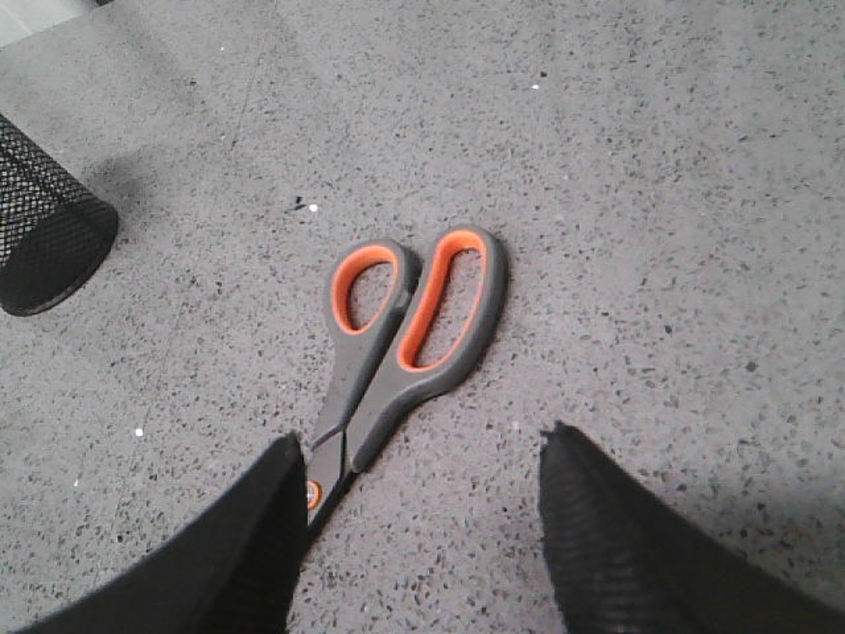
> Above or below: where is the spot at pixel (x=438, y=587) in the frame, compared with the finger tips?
below
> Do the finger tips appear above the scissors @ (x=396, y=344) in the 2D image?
no
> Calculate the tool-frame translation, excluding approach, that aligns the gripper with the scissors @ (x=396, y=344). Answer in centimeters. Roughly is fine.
left by 1cm / down by 3cm
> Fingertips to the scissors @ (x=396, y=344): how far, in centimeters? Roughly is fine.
about 13cm
